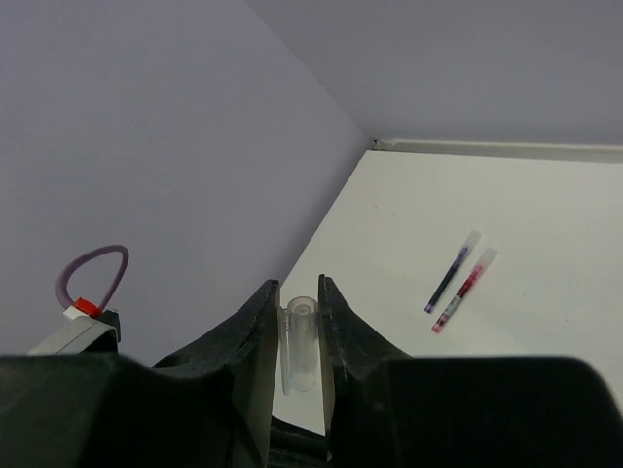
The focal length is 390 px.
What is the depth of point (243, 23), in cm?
68.2
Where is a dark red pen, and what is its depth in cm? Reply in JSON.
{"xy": [467, 285], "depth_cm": 53.0}
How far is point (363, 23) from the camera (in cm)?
56.6
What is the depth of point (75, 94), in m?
0.581
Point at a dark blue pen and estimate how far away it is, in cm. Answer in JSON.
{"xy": [450, 278], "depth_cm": 55.4}
